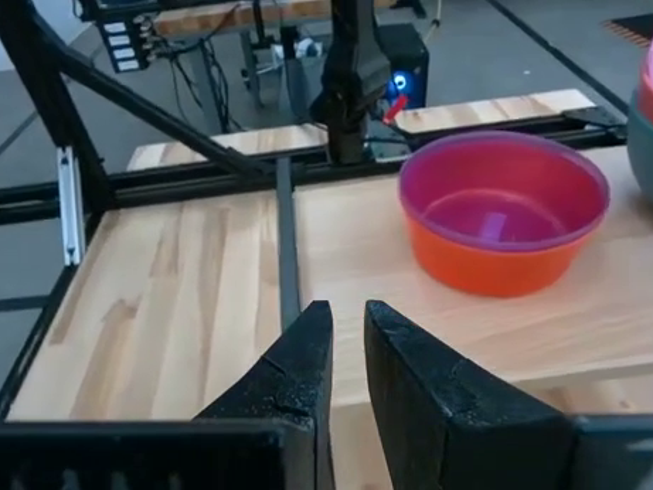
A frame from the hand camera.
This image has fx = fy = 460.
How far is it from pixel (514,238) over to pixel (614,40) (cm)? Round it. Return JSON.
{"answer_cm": 360}
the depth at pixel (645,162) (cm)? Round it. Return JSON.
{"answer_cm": 30}
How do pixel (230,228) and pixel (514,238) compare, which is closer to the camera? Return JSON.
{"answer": "pixel (514,238)"}
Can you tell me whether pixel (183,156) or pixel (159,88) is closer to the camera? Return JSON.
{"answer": "pixel (183,156)"}
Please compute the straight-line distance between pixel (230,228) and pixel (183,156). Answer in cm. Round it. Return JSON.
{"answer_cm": 24}
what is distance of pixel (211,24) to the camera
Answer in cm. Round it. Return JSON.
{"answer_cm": 156}
